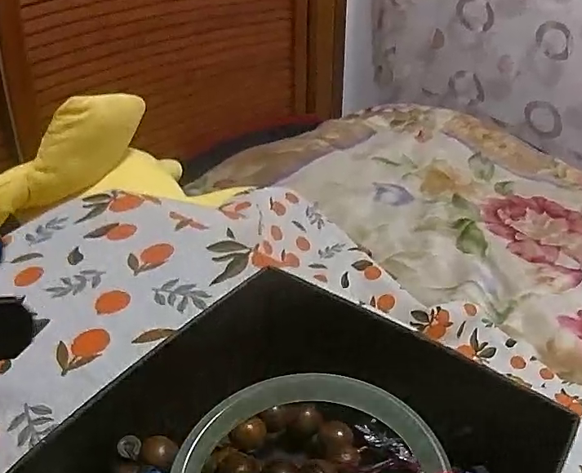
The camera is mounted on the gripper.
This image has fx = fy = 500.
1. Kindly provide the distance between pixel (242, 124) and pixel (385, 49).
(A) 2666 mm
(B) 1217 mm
(B)
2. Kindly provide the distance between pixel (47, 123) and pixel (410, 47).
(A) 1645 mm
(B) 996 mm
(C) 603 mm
(A)
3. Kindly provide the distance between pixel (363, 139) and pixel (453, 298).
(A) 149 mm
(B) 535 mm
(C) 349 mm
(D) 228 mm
(B)
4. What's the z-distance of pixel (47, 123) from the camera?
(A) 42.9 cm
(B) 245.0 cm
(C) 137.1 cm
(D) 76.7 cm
(D)
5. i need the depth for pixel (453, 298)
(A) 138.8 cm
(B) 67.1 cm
(B)
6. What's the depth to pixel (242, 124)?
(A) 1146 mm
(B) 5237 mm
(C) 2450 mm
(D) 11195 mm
(A)
